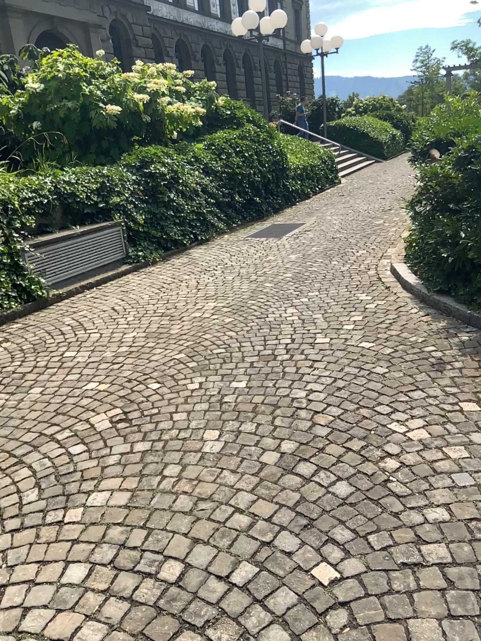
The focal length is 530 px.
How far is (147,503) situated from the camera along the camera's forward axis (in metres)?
2.28

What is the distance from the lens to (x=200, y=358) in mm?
3797

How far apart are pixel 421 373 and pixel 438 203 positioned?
2065mm

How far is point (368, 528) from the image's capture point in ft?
6.59

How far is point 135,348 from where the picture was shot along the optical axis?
418cm

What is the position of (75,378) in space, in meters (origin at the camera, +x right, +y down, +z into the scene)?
(-1.13, 0.44, 3.67)

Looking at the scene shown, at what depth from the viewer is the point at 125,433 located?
2865mm

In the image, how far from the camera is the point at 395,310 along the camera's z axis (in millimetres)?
4332

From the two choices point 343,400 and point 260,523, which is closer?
point 260,523

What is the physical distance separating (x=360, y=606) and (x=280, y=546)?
37cm

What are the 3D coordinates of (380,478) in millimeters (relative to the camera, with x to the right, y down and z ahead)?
(604, 705, 2285)

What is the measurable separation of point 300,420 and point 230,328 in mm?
1673

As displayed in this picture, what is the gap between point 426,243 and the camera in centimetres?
460

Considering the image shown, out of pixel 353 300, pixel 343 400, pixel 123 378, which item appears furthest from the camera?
pixel 353 300

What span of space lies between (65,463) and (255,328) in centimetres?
202

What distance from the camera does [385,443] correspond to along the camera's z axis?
2.53m

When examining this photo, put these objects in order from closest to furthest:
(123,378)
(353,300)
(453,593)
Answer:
1. (453,593)
2. (123,378)
3. (353,300)

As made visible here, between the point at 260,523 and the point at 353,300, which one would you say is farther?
the point at 353,300

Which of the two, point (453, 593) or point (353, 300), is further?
point (353, 300)

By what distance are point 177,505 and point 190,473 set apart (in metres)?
0.23

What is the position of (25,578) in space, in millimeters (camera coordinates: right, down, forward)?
(-787, 973, 1962)

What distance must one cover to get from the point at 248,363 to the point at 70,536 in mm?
1733

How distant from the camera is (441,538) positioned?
6.31 feet
